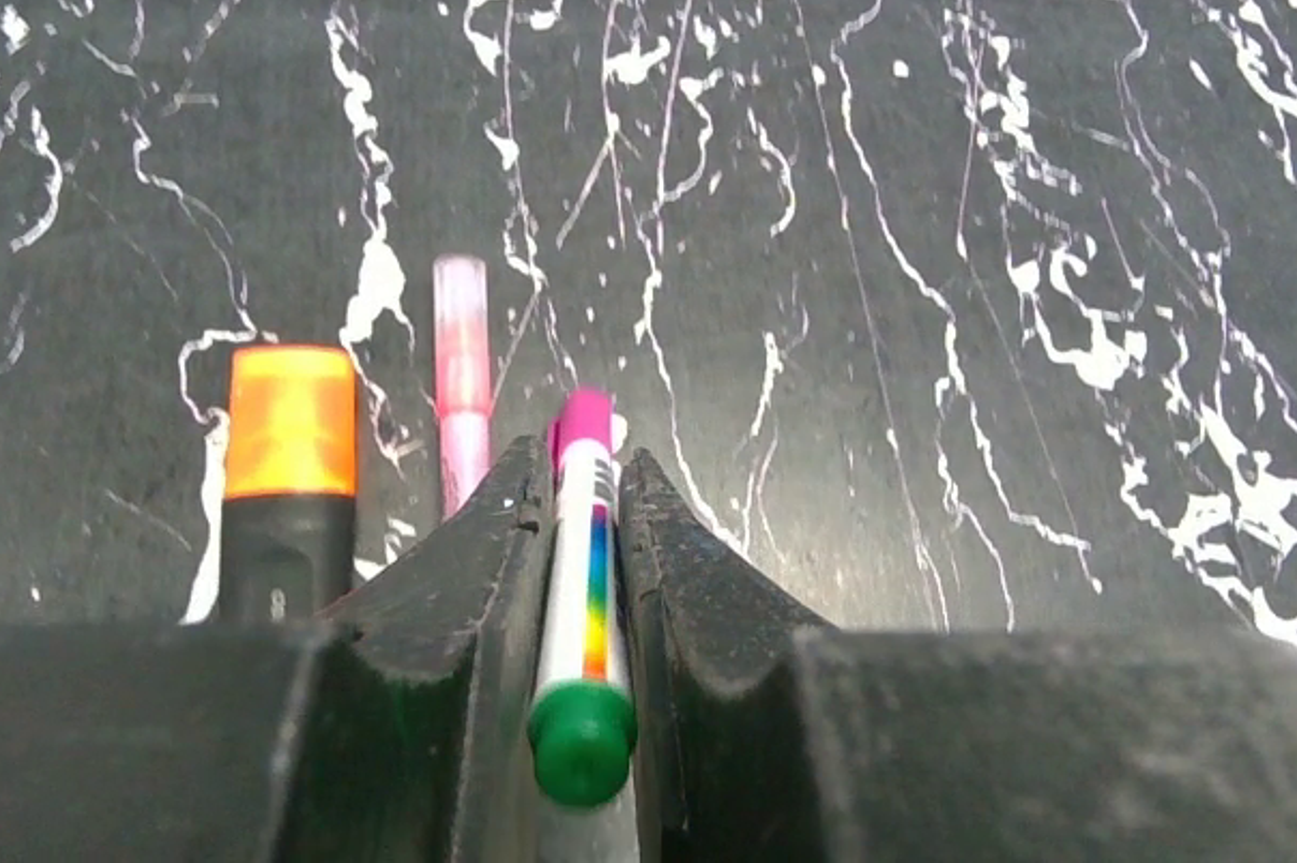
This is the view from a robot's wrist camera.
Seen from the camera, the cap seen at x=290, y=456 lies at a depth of 194 millimeters.
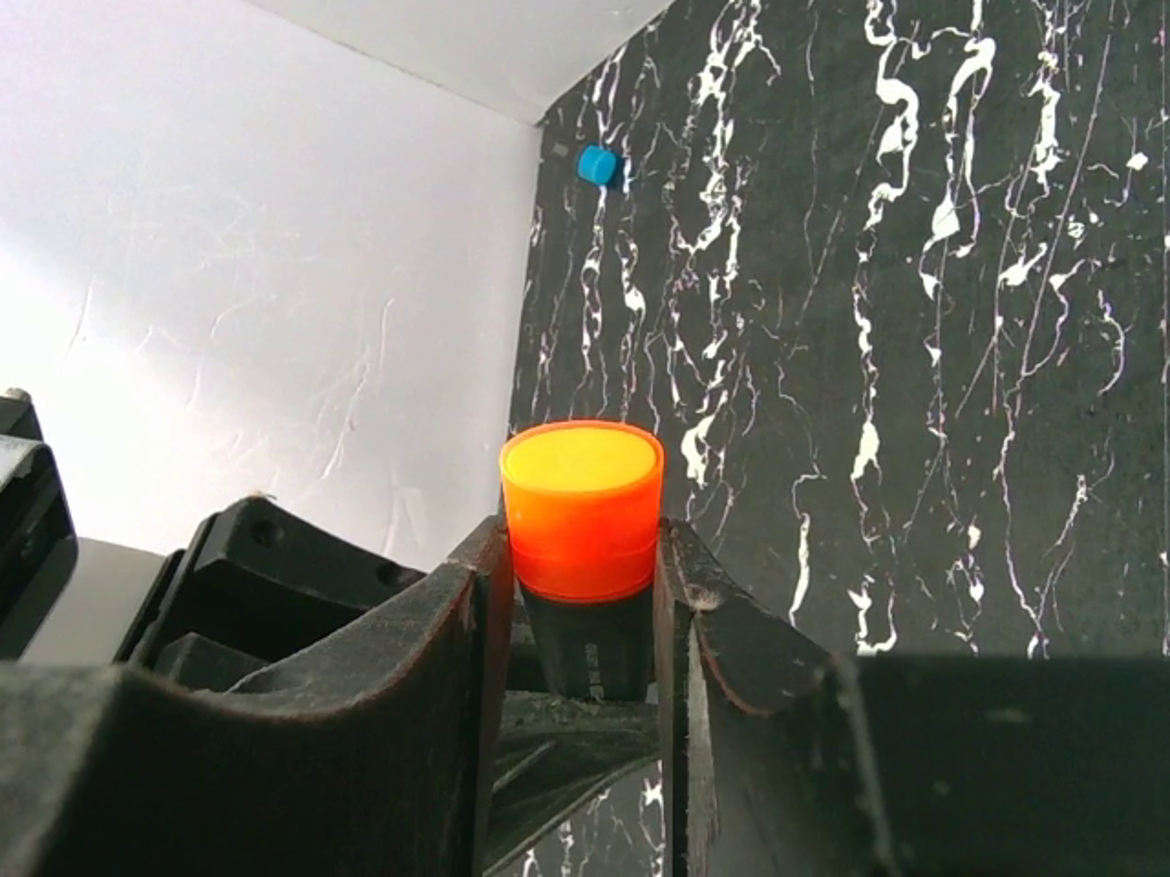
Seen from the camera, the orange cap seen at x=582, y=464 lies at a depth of 138 millimeters.
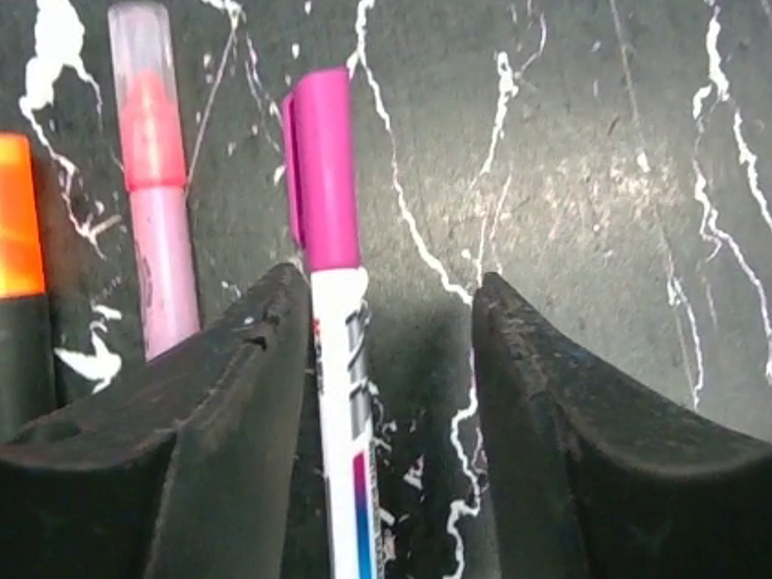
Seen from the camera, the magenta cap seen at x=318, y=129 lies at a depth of 164 millimeters.
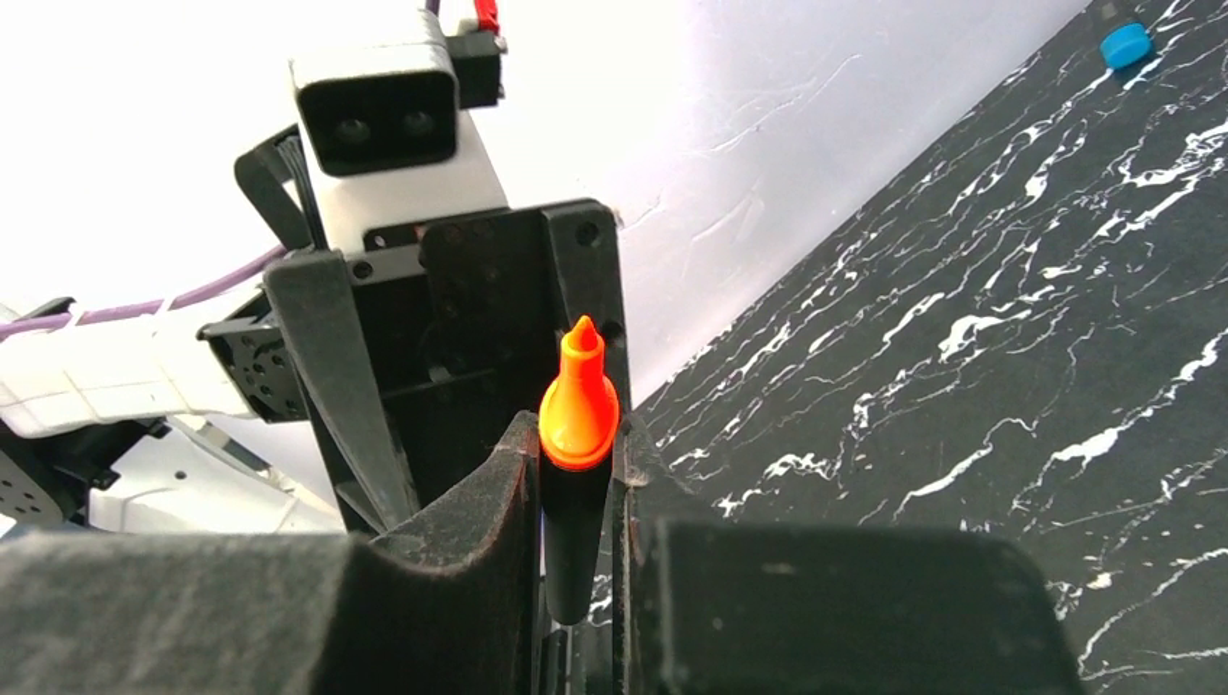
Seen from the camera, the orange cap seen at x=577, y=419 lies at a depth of 123 millimeters.
